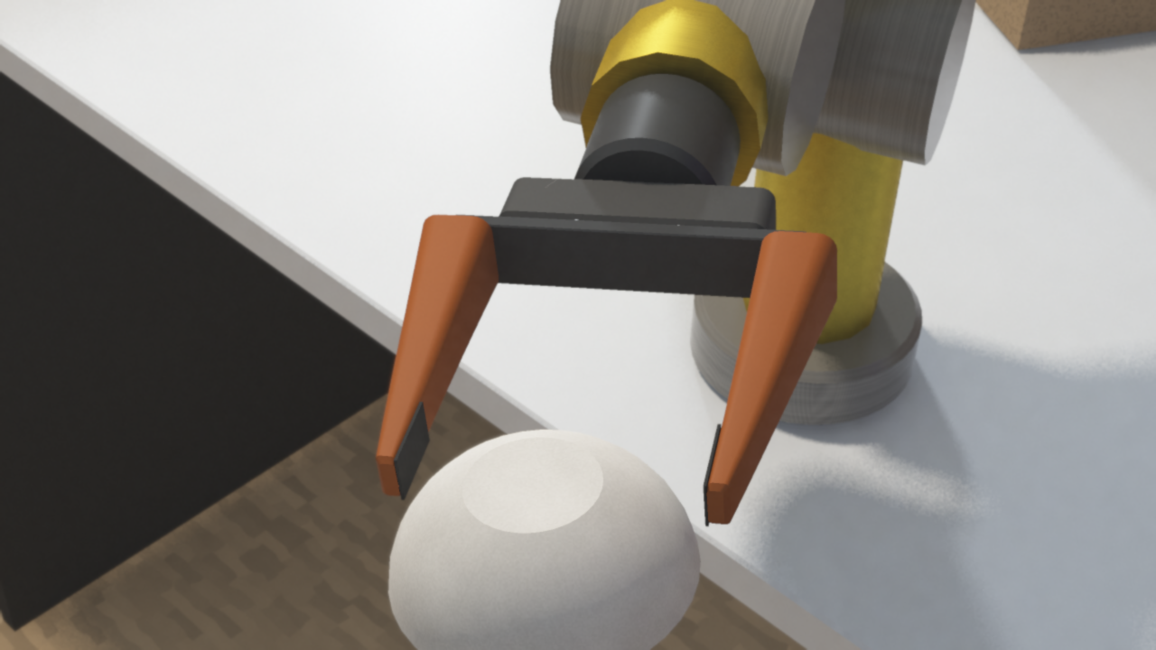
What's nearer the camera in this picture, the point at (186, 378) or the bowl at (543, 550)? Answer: The bowl at (543, 550)
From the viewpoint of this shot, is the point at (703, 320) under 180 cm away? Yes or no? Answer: Yes
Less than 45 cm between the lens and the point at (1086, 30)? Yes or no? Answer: No
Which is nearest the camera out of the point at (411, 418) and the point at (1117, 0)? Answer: The point at (411, 418)
